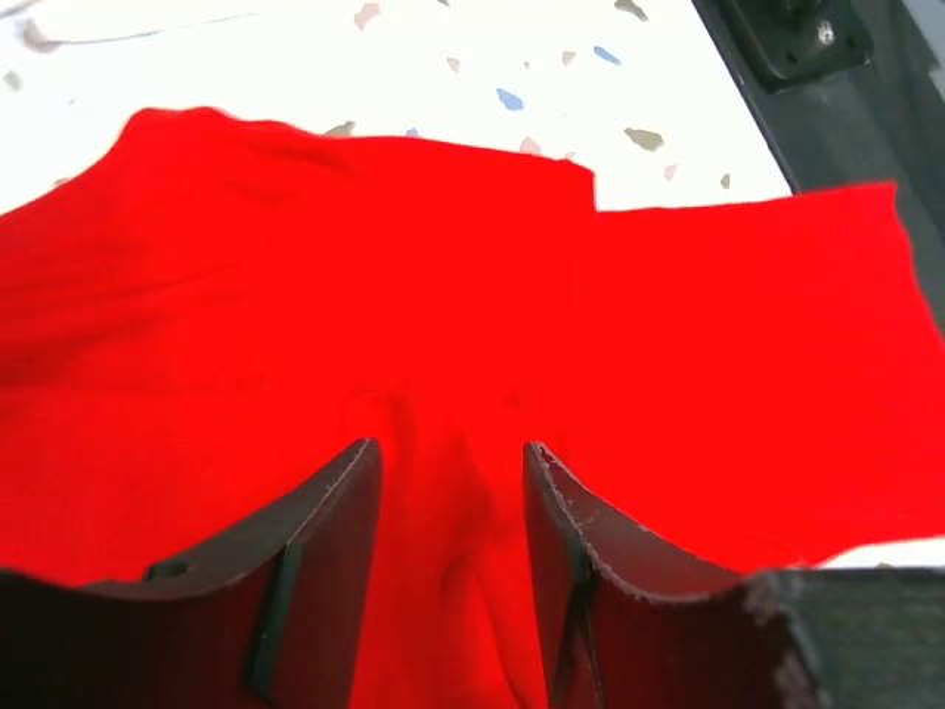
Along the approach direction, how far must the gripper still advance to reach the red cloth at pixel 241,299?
0.07 metres

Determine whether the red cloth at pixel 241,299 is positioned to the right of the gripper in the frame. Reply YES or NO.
NO

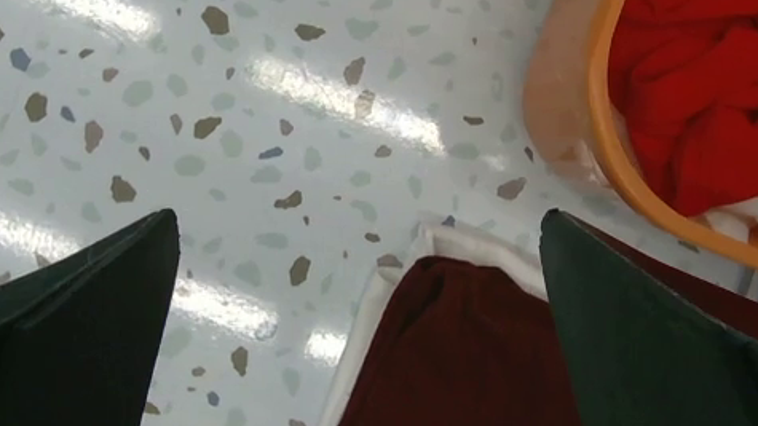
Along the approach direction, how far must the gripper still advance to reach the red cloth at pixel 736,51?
0.17 metres

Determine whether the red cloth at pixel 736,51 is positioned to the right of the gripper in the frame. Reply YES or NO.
YES

